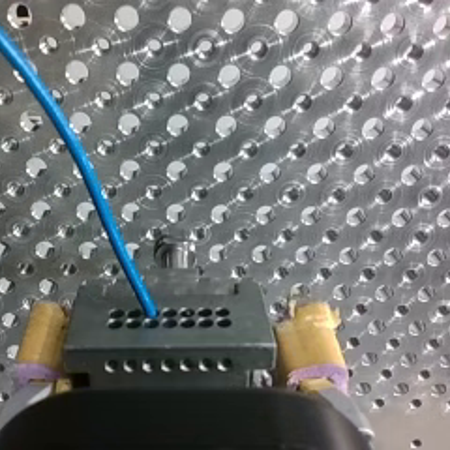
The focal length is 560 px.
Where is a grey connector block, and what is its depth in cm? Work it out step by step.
Position in the image: (169, 329)
Opposite edges: (70, 328), (270, 328)
Size in pixels = 270 − 70 = 200 px
Actual size ≈ 4.4 cm
Depth = focal length × actual size ÷ size in pixels = 560 × 4.4 ÷ 200 = 12.3 cm
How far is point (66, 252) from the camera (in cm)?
26.0
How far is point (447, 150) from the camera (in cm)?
23.7
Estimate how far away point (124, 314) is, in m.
0.127
